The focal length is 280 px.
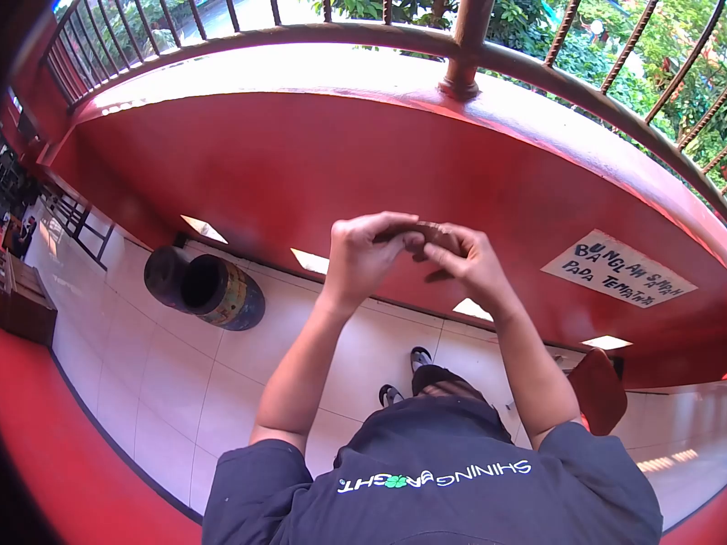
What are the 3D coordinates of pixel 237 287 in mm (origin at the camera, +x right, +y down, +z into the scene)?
(-568, 68, 1172)

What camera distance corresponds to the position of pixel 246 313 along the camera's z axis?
129.0cm

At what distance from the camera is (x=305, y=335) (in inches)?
13.26

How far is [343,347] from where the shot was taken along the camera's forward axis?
143.3 centimetres

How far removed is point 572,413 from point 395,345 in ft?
3.792

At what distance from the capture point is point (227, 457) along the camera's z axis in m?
0.278

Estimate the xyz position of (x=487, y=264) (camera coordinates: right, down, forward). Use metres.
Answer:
(0.147, -0.009, 0.309)

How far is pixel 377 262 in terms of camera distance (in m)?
0.320

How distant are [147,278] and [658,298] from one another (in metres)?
2.138

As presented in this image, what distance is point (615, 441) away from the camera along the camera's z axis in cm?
20.4

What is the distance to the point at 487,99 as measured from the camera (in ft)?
1.147

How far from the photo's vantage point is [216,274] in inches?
42.82

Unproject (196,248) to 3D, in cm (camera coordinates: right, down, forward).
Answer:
(-116.7, -16.0, 169.5)

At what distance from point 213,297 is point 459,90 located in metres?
1.148

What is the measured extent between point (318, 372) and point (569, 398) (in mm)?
347

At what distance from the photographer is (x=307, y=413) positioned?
0.354 metres

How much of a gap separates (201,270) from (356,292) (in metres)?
1.079

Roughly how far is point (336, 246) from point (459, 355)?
4.251 feet
